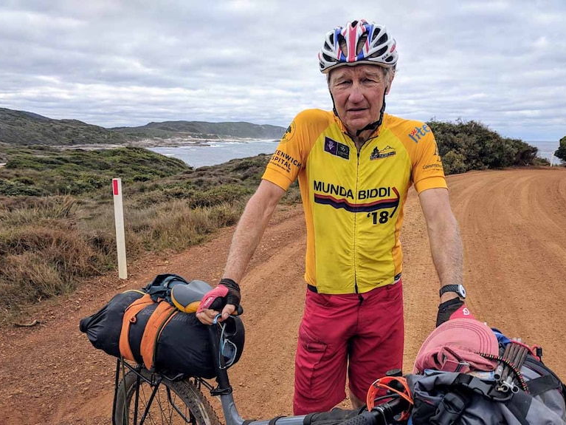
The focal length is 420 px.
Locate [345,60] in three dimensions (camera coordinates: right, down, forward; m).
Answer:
(0.28, -0.68, 1.86)

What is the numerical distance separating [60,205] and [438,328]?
31.2 feet

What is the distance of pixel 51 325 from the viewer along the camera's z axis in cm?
452

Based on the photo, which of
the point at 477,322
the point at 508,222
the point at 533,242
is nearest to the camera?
the point at 477,322

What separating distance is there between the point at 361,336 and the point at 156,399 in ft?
5.07

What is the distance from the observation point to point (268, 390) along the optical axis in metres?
3.37

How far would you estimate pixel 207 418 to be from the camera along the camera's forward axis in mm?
1973

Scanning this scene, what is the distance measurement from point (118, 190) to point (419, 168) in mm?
4967

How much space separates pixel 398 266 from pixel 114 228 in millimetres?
6006

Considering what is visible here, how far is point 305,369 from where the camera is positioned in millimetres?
2091

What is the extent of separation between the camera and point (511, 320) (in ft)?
14.4

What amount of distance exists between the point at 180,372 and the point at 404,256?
5.25 metres

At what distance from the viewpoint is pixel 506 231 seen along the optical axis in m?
7.80

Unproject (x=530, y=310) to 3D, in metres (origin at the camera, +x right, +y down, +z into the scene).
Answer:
(2.78, 1.10, 4.59)

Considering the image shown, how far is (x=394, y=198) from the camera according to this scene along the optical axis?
6.45 feet

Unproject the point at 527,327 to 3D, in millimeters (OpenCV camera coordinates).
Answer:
(2526, 1186, 4227)

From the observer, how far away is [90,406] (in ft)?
10.5

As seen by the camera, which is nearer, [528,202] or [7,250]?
[7,250]

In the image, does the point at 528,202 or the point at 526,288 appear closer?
the point at 526,288

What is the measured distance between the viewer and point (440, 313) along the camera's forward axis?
157 cm

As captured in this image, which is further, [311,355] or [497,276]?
[497,276]

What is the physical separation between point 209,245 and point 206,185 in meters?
11.1

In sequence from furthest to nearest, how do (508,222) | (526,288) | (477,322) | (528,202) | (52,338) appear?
(528,202)
(508,222)
(526,288)
(52,338)
(477,322)
